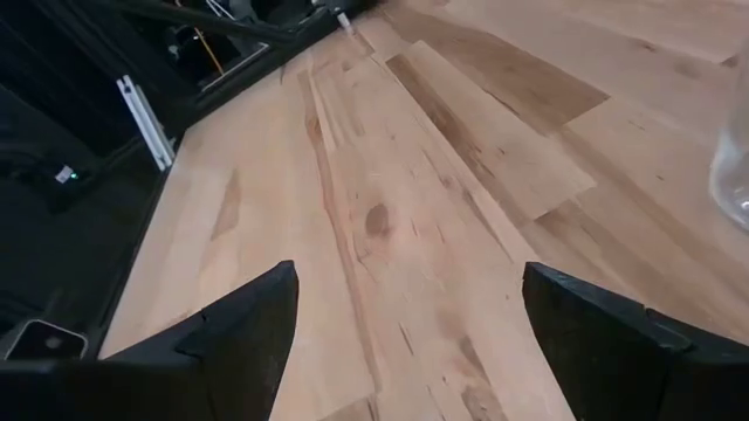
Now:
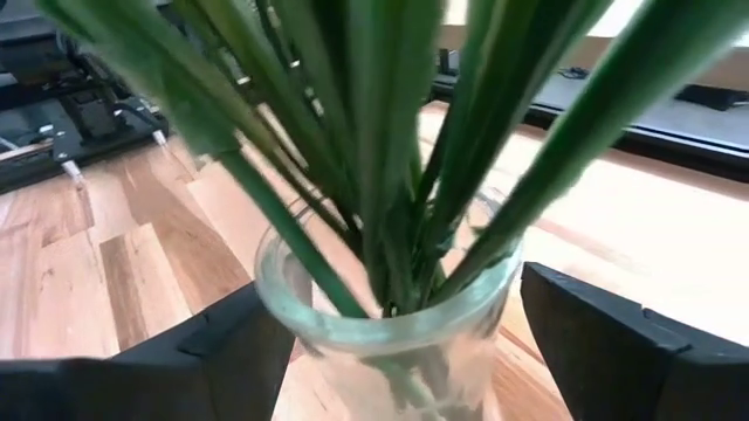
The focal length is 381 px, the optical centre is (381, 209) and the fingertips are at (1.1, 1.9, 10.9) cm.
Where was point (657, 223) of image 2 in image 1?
out of view
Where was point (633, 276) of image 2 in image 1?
out of view
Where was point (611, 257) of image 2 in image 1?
out of view
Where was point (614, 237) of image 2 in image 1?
out of view
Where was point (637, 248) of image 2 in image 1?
out of view
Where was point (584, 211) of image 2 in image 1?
out of view
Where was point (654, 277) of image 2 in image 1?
out of view
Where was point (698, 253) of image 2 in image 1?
out of view
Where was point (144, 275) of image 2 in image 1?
[430, 73]
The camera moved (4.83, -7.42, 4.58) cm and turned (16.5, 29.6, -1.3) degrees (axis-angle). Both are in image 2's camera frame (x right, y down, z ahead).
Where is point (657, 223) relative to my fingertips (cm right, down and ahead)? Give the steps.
In image 1: out of view, so can't triangulate
Depth ~ 25.9 cm
Right of the camera = (x - centre x) * depth / focal length = (657 - 381) * 25.9 / 381 = 18.8 cm
Down from the camera = (y - centre y) * depth / focal length = (223 - 209) * 25.9 / 381 = 1.0 cm
Offset = (right, down, depth) - fingertips = (18.8, 1.0, 25.9) - (1.1, 1.9, 10.9) = (17.7, -0.9, 15.0) cm
Would the fingertips close on that exact spot? no
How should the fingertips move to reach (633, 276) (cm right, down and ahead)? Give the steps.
In image 1: out of view, so can't triangulate
Depth ~ 22.6 cm
Right of the camera ~ 15.1 cm
Down from the camera ~ 4.0 cm
Offset = (right, down, depth) - fingertips = (15.1, 4.0, 22.6) - (1.1, 1.9, 10.9) = (14.0, 2.1, 11.7) cm
Would the fingertips close on that exact spot? no
